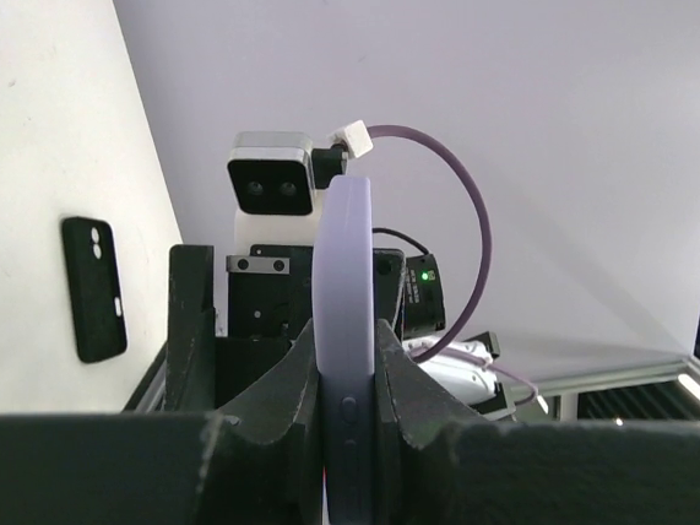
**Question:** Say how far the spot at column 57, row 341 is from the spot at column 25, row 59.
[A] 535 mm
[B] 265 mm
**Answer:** B

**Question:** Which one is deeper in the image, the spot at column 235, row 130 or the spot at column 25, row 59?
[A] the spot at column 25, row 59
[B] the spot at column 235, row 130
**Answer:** B

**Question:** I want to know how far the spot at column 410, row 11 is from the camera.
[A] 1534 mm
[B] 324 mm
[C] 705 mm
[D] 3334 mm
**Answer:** C

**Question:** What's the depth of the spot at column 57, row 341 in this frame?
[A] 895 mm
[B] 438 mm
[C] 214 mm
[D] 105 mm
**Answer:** B

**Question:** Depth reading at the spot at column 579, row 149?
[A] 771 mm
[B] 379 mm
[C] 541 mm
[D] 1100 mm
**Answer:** A

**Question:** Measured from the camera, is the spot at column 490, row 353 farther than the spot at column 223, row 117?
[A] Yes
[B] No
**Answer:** B

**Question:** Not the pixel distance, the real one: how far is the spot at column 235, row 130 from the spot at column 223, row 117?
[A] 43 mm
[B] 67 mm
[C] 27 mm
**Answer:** C

